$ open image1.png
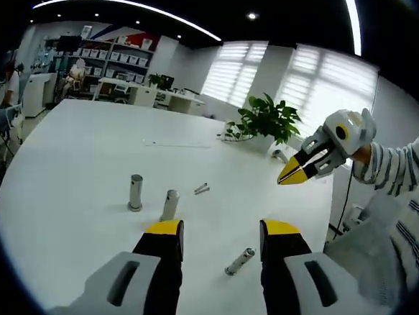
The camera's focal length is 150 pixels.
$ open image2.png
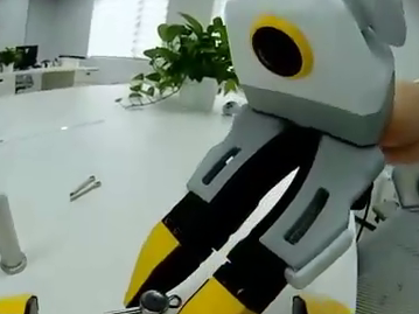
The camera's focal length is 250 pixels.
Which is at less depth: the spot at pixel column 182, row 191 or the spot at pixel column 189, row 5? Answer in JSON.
{"result": "spot at pixel column 182, row 191"}

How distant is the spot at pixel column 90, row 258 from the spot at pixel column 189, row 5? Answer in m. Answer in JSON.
{"result_m": 3.073}

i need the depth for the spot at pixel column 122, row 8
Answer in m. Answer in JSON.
{"result_m": 3.138}

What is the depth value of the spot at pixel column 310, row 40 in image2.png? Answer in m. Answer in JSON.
{"result_m": 0.076}

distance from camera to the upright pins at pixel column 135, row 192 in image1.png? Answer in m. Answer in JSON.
{"result_m": 0.219}

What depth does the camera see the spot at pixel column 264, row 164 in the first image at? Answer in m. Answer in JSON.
{"result_m": 0.716}

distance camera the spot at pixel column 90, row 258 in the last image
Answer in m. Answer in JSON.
{"result_m": 0.178}

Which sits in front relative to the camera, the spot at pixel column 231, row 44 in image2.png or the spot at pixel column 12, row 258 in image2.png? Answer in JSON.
{"result": "spot at pixel column 231, row 44 in image2.png"}

